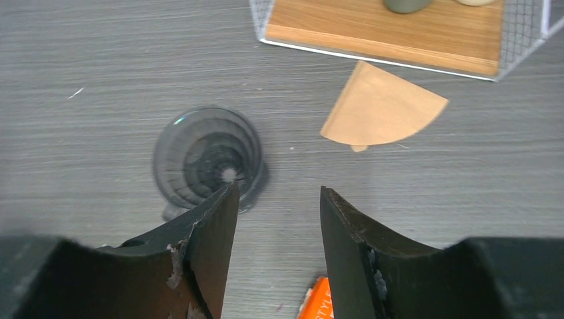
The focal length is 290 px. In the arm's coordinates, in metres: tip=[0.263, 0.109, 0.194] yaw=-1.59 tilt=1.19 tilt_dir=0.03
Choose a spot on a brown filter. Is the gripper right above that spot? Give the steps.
Brown filter: at (384, 109)
Spot straight below the gripper: (299, 223)
Gap right in the image ~ 0.105 m
Gap up in the image ~ 0.136 m
Image right, in the arm's axes = (cos(yaw), sin(yaw)) = (cos(-1.59), sin(-1.59)) = (-0.019, -1.000)
Image up, in the arm's axes = (-sin(yaw), cos(yaw)) = (1.000, -0.019)
Move = gap right * image right + gap up * image up = 0.105 * (-0.019, -1.000) + 0.136 * (1.000, -0.019) = (0.134, -0.108) m
New position = tip + move = (0.263, 0.109) + (0.134, -0.108) = (0.397, 0.001) m
Length of the move = sqrt(0.134**2 + (-0.108)**2) = 0.172 m
Lined up (within 0.02 m)? 0.172 >= 0.02, so no
